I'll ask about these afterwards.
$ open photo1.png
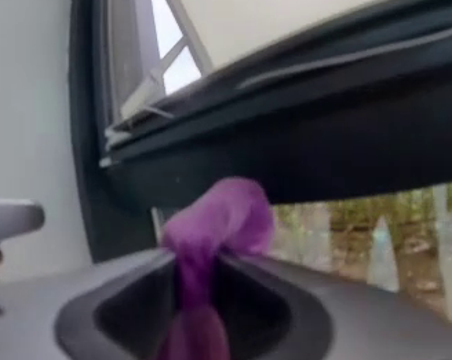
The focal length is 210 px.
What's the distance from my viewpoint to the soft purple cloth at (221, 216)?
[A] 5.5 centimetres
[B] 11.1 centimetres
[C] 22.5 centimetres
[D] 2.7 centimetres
[B]
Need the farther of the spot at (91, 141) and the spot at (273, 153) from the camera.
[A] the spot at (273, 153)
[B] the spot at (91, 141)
[B]
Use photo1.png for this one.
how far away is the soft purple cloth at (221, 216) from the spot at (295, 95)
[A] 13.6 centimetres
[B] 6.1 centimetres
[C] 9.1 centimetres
[C]
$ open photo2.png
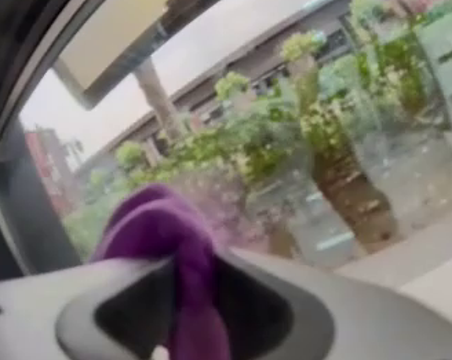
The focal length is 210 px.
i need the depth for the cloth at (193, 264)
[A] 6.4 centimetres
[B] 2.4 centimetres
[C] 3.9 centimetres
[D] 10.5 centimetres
[D]
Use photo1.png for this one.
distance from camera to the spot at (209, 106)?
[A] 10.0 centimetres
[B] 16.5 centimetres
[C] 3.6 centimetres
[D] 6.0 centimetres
[B]
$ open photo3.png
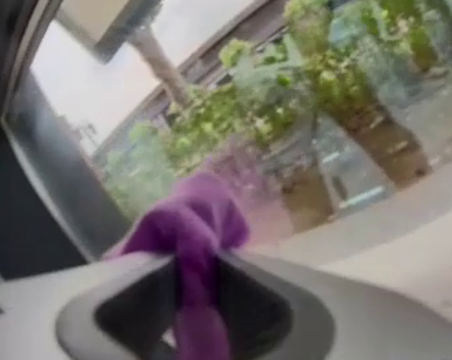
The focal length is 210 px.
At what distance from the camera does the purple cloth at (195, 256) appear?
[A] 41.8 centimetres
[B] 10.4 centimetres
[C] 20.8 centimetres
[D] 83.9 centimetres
[B]
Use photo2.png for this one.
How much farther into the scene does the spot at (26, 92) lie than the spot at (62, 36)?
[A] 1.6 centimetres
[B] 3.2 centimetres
[B]
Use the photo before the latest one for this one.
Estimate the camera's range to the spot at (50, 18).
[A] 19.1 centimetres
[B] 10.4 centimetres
[B]
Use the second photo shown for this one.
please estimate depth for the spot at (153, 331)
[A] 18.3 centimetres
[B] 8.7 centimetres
[B]
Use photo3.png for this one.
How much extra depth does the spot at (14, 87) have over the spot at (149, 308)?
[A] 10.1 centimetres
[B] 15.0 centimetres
[A]
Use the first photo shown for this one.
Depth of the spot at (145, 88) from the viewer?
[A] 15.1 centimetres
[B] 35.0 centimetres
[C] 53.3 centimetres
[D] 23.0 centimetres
[B]
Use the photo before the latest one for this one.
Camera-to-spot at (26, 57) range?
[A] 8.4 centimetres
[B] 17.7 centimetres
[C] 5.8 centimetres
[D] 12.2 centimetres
[D]
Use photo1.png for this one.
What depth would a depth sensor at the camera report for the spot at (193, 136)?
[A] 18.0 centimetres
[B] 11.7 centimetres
[A]
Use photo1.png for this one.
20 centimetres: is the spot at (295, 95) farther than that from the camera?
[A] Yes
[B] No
[B]
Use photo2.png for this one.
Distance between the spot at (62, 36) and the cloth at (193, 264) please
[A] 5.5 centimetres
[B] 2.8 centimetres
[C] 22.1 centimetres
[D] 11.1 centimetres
[C]
